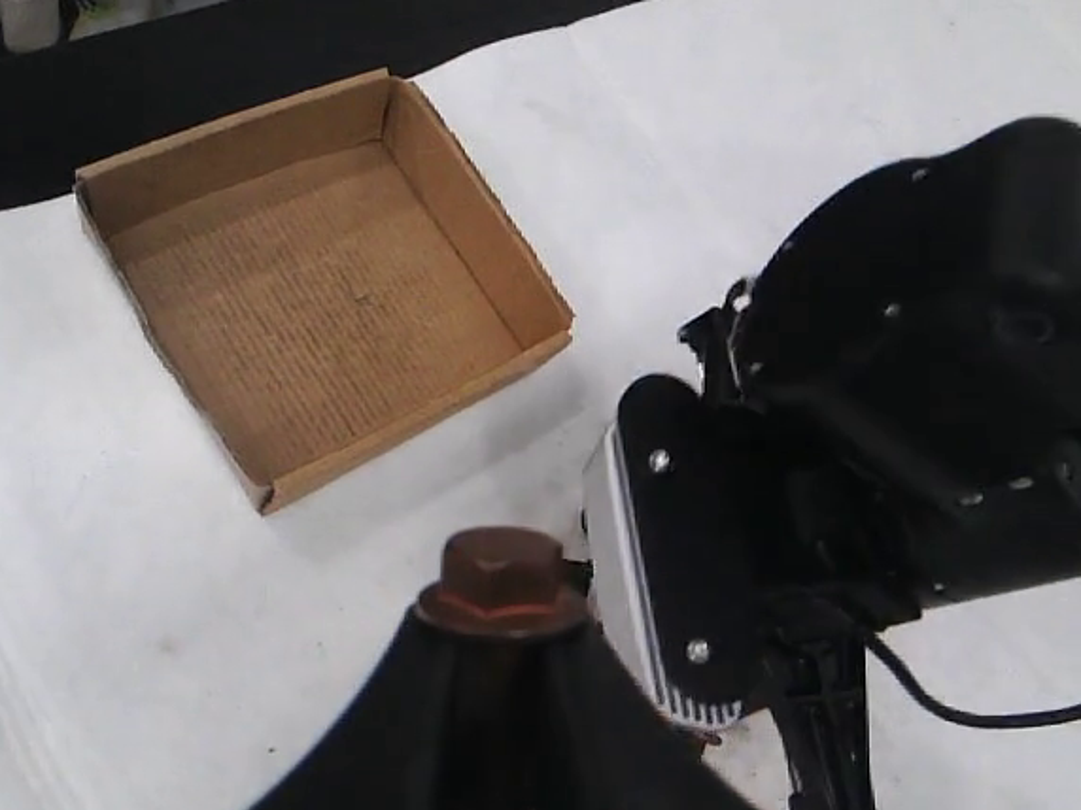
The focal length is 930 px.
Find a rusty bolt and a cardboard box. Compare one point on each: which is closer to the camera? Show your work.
Rusty bolt: pixel (499, 576), depth ≈ 10.4 cm
Cardboard box: pixel (327, 284), depth ≈ 42.8 cm
Compare the depths: 10.4 < 42.8
Answer: rusty bolt
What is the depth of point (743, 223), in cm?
52.5
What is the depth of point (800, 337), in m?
0.209
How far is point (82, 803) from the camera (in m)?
0.324
